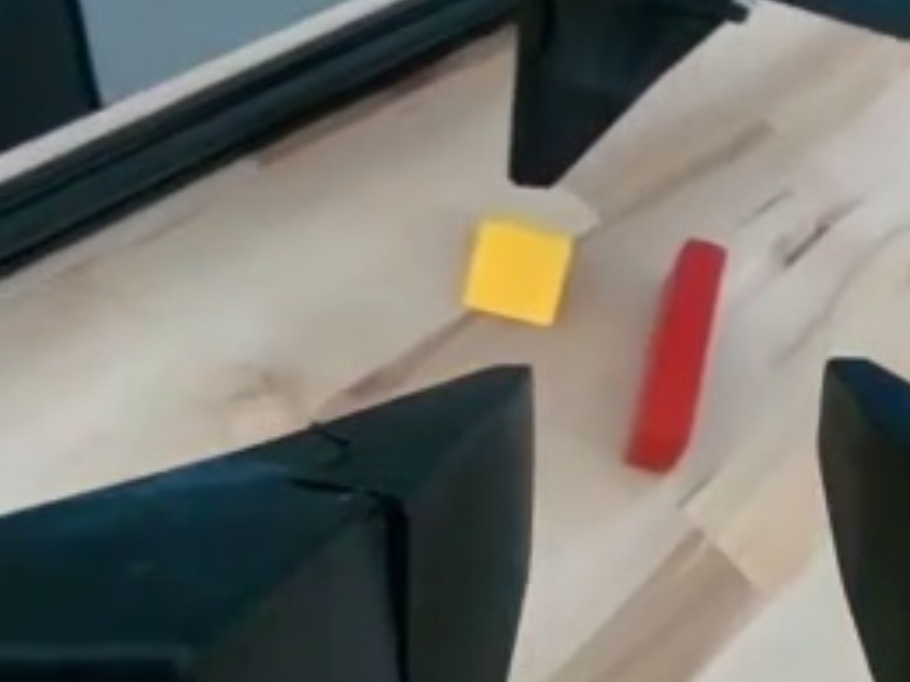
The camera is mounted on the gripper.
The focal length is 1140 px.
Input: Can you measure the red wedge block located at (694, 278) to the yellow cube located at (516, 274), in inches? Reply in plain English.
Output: Straight line: 2.3 inches.
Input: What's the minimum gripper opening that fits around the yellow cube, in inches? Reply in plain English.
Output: Roughly 1.2 inches.
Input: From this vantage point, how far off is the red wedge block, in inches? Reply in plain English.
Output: 14.8 inches from the camera.
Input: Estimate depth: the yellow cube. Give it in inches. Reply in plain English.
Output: I'd say 14.8 inches.
